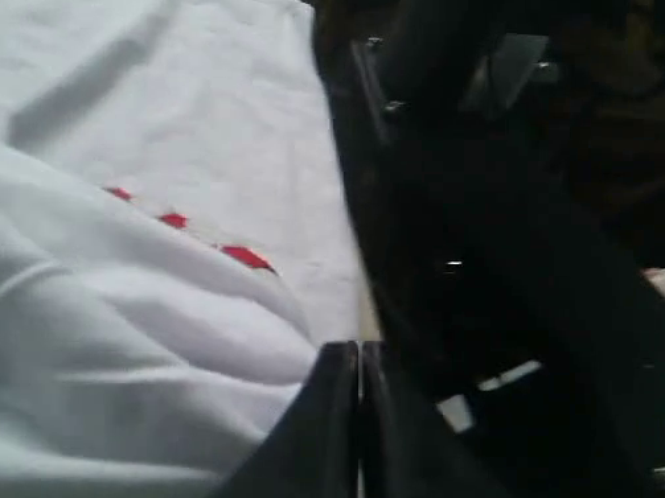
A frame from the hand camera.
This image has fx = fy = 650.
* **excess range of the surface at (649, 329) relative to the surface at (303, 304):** 130 millimetres
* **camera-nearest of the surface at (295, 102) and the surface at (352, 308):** The surface at (352, 308)
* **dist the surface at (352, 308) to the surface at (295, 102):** 164 millimetres
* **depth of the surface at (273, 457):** 80 millimetres
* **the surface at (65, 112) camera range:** 358 millimetres
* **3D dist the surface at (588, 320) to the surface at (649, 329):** 52 millimetres
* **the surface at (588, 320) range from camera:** 417 millimetres
